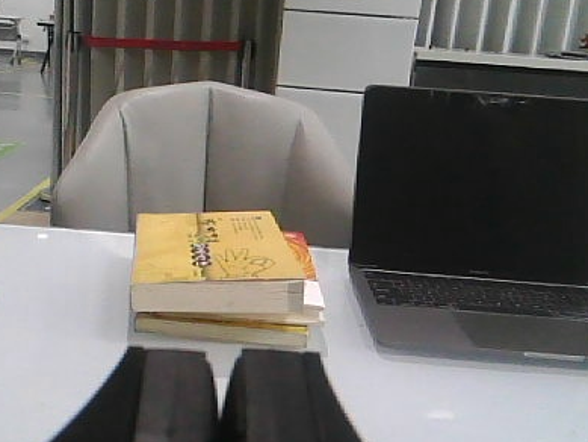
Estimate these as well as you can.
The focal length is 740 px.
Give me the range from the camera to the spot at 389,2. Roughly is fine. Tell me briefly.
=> Along the camera's viewing axis, the spot at 389,2 is 311 centimetres out.
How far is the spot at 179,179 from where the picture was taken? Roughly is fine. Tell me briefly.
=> The camera is separated from the spot at 179,179 by 117 centimetres.
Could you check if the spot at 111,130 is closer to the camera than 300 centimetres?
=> Yep
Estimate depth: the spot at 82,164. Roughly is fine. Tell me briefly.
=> In camera coordinates, the spot at 82,164 has a depth of 108 centimetres.
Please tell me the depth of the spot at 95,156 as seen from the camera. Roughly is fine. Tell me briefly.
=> In this image, the depth of the spot at 95,156 is roughly 109 centimetres.
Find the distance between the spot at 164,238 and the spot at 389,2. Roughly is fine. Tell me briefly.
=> The spot at 164,238 and the spot at 389,2 sit about 261 centimetres from each other.
